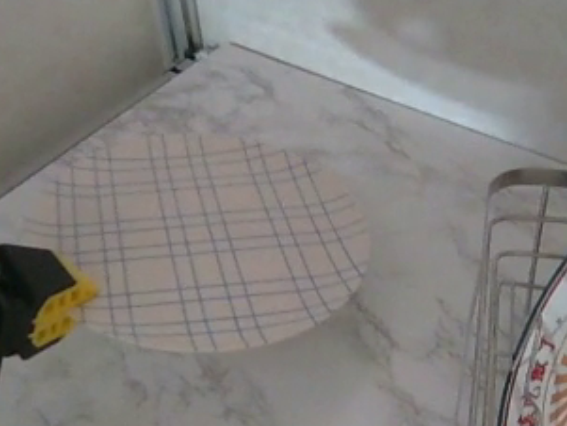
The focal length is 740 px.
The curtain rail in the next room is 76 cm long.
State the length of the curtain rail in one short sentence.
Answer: The curtain rail is 76 cm long.
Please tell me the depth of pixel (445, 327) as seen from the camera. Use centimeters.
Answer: 54.8 cm.
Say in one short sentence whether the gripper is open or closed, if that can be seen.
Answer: I can't tell, because only one part of the gripper is in view at the left edge.
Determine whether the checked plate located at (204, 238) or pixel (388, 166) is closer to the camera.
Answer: The checked plate located at (204, 238).
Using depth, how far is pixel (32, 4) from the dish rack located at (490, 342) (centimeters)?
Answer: 53.9 cm.
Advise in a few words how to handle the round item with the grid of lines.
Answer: Grip its rim gently, keep it level.
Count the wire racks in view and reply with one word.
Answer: One
